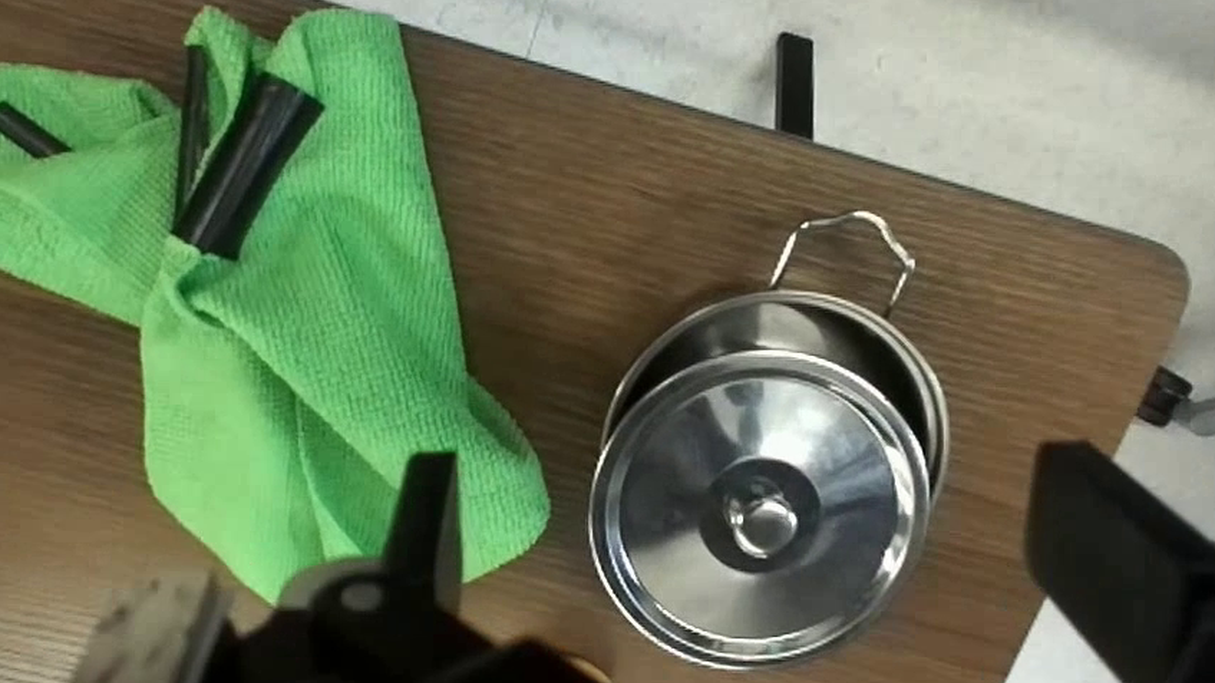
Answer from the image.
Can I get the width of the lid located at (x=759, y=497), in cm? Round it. 10 cm
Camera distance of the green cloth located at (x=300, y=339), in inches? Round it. 11 in
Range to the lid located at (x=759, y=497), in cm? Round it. 30 cm
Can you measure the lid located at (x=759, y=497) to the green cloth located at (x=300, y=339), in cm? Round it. 14 cm
